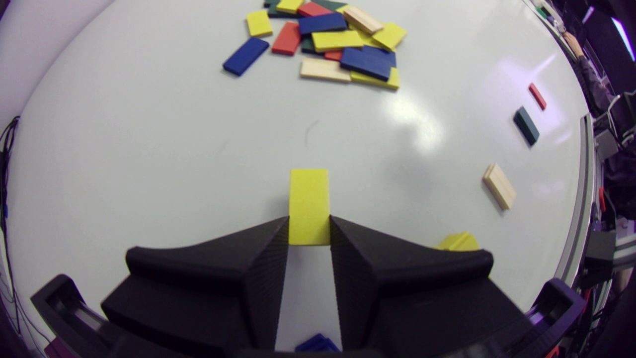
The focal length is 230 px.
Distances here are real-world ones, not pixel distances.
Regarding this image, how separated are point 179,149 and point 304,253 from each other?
120 mm

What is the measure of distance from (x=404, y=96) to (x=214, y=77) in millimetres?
163

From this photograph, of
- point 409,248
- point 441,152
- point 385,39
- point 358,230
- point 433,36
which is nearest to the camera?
point 409,248

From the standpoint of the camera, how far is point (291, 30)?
18.4 cm

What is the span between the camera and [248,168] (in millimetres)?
150

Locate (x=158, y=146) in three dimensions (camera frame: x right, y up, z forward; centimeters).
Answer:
(-12.2, 1.3, 15.5)

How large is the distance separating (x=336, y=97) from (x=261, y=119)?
59 mm

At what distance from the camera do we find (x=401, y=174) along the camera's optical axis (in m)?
0.151

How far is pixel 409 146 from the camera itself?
0.516 ft

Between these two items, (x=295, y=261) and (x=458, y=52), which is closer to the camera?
(x=295, y=261)

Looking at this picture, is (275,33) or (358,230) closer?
(358,230)

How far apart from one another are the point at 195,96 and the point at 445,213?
0.722 feet

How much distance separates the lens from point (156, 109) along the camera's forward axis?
0.165 metres

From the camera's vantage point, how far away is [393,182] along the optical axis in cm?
14.9

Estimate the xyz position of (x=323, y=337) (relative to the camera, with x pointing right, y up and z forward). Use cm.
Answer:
(1.0, -11.2, 11.2)

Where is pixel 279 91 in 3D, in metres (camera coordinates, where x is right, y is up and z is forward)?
(-0.022, 0.055, 0.169)

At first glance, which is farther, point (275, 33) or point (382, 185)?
point (275, 33)

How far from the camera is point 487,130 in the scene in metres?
0.165

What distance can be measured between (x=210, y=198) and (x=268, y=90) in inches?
3.63

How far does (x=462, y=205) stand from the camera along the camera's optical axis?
14.4 centimetres

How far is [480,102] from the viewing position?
175 millimetres

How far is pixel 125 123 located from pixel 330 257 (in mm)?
215

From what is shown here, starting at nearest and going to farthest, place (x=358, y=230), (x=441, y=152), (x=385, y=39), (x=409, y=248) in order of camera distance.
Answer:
(x=409, y=248)
(x=358, y=230)
(x=441, y=152)
(x=385, y=39)
